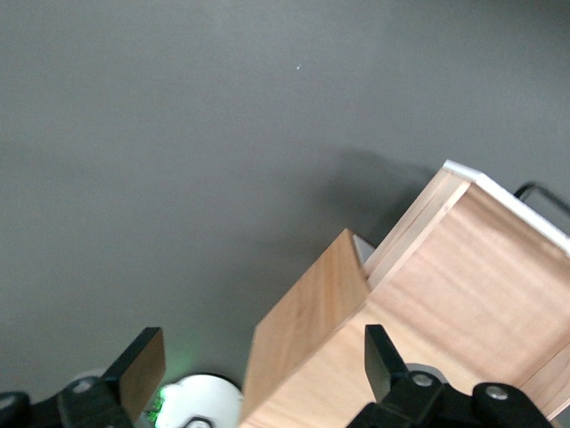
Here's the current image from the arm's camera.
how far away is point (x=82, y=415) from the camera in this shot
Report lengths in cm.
Roughly 8.9 cm from the viewpoint.
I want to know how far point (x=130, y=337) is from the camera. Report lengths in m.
About 0.675 m from the camera.
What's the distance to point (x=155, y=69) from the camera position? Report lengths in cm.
48.9 cm from the camera.
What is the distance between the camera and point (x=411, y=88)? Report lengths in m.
0.480 m from the camera.
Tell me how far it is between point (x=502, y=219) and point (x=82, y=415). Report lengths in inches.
16.9 in or so.
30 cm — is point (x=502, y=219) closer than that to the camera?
No.
